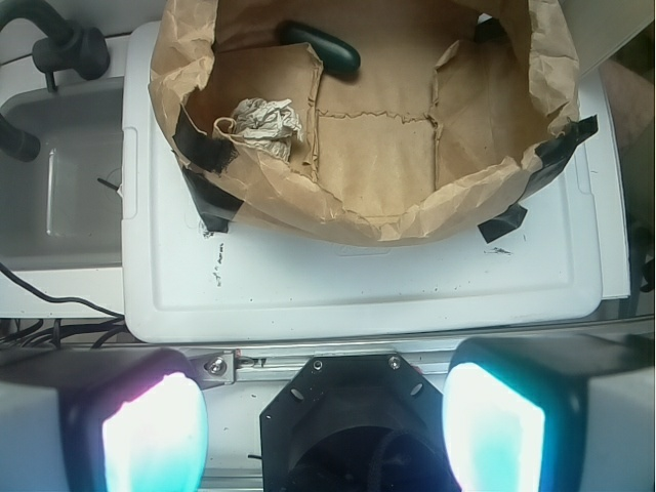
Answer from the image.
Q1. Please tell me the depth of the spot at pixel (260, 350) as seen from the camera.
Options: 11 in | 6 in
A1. 11 in

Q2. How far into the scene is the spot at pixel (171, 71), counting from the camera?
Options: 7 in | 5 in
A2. 7 in

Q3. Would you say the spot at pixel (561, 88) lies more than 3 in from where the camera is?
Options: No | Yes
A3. Yes

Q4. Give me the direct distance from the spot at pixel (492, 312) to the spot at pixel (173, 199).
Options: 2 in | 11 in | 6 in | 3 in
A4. 11 in

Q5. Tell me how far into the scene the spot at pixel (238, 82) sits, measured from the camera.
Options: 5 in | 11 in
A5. 11 in

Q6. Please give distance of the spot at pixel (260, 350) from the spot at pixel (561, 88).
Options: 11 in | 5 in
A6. 11 in

